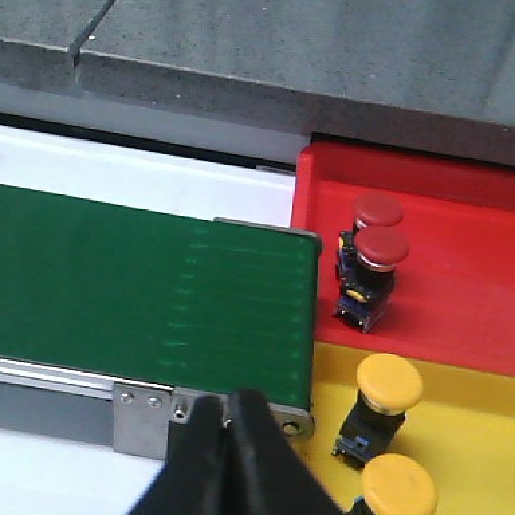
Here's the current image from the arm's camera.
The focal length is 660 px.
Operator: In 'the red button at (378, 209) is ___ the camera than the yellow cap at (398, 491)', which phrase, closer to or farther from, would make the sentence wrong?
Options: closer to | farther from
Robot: closer to
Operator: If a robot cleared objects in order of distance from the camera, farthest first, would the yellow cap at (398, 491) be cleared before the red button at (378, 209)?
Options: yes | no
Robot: no
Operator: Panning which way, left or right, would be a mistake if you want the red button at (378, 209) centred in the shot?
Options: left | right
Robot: left
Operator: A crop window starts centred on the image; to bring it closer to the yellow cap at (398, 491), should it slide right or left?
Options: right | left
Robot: right
